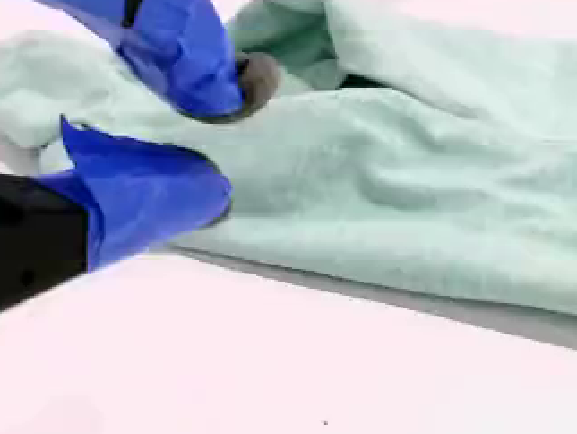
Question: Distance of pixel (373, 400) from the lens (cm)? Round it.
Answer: I'd estimate 14cm.

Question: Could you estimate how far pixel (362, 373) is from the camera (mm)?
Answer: It's about 147mm away.

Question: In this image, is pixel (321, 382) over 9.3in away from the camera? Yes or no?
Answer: No

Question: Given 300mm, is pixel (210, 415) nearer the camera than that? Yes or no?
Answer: Yes

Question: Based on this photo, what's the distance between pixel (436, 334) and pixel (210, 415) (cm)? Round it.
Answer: My estimate is 5cm.

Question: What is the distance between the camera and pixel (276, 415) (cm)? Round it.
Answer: It's roughly 14cm from the lens.

